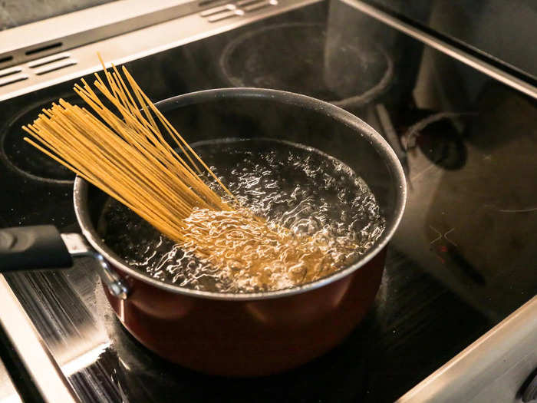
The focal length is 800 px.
- the cooking zone circle at column 306, row 64 z distance from camera: 76.9 cm.
- the whole wheat spaghetti vs the ventilation slot at column 48, row 60 farther: The ventilation slot.
- the cooking zone circle at column 306, row 64 measured length: 16.4 cm.
- true length of the ventilation slot at column 48, row 60: 4.0 cm.
